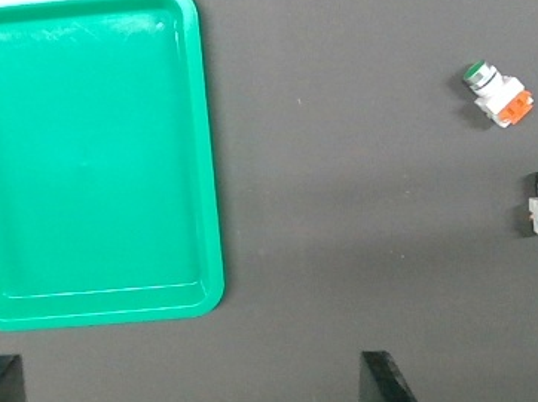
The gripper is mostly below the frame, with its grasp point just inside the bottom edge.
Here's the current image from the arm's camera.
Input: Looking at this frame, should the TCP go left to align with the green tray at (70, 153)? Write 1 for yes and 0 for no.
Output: 1
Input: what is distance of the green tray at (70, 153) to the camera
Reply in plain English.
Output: Around 577 millimetres.
